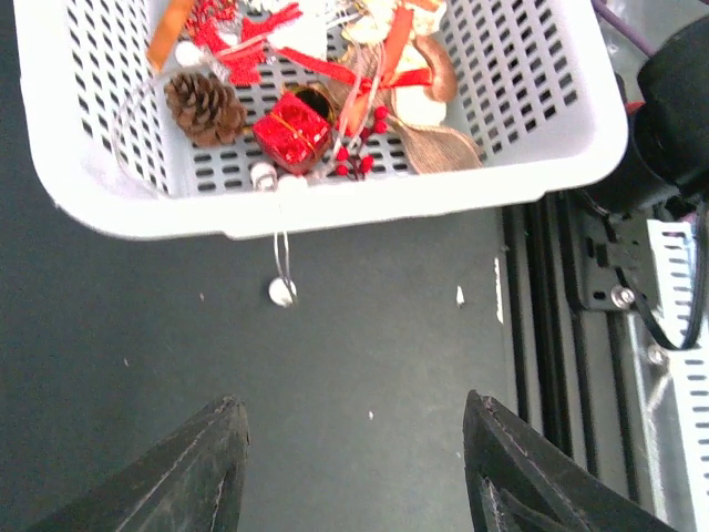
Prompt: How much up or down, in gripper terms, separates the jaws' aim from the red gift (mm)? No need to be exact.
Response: up by 35 mm

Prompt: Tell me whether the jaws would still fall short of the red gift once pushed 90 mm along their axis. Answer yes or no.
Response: yes

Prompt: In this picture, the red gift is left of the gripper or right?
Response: left

